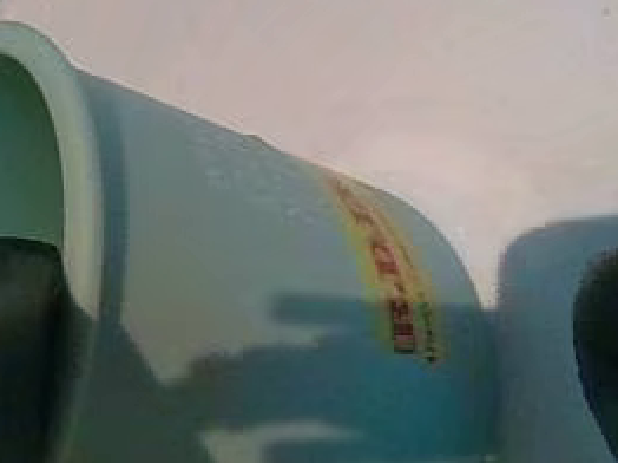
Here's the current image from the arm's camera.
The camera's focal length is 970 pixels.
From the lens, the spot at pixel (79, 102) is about 4.3 in away.
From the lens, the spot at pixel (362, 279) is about 5.3 in away.
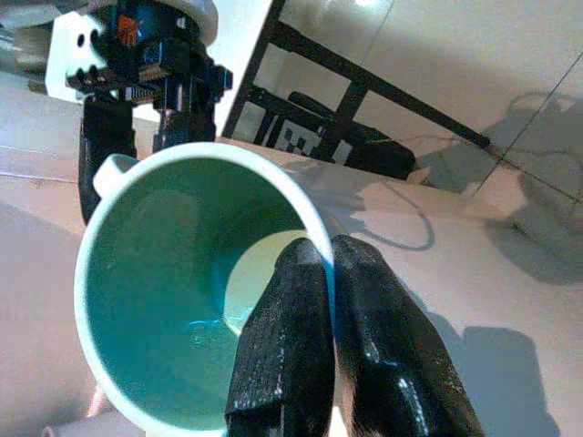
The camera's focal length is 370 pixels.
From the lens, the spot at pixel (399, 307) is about 2.6 in away.
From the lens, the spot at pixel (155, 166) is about 3.9 in away.
